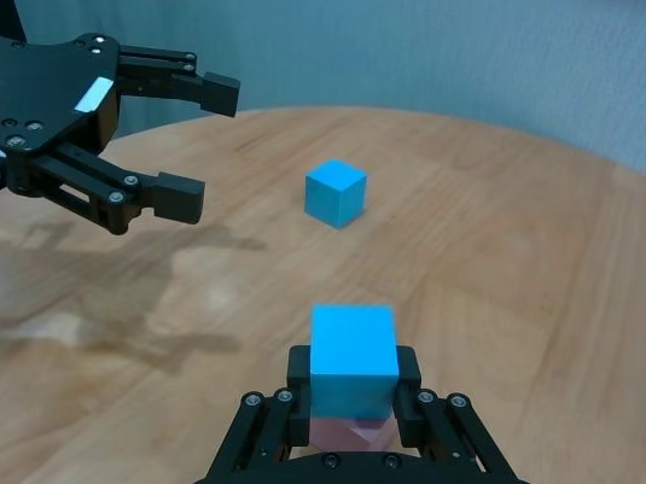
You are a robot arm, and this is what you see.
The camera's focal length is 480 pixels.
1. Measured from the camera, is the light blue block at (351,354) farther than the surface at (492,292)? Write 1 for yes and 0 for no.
0
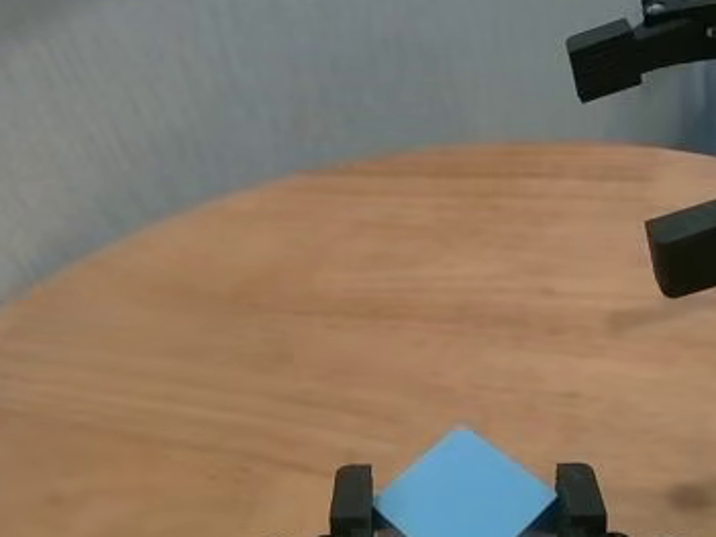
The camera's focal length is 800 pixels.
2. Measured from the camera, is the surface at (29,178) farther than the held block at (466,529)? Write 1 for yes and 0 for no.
1
